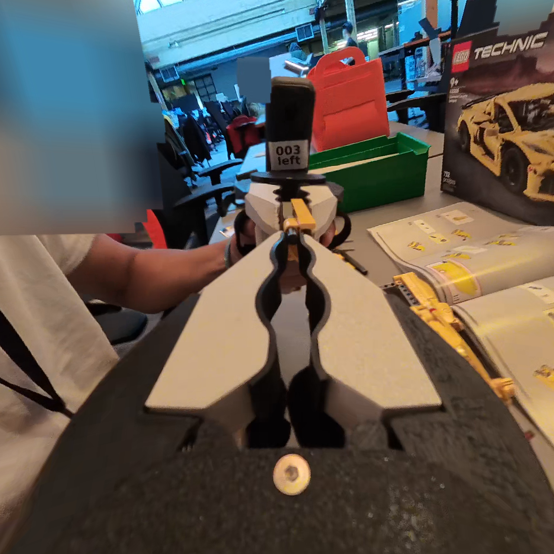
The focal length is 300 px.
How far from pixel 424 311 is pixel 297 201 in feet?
0.527

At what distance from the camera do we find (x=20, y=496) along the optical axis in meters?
0.292

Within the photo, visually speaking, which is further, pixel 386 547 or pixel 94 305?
pixel 94 305

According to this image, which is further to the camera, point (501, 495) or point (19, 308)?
point (19, 308)

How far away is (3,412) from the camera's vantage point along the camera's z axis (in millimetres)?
294

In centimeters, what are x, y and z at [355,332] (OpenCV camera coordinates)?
(2.2, 1.5, 8.1)

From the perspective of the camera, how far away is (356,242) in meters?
0.530

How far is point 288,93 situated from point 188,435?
27.4 cm

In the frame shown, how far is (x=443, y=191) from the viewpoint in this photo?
0.602 metres

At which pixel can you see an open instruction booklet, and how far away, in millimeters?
(519, 316), 273 millimeters

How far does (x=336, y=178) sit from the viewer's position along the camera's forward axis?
1.954 feet

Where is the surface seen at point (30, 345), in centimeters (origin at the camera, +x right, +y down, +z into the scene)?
(-25.0, 6.8, 32.9)

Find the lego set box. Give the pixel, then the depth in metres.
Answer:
(551, 127), 0.355 metres

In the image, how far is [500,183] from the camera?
1.490ft

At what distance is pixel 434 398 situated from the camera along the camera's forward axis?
6.4cm

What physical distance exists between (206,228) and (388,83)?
192.68 inches

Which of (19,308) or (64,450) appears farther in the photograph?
(19,308)

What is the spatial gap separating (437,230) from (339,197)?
34.3cm

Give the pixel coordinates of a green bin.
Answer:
(373,173)

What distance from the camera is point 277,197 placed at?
20.6cm
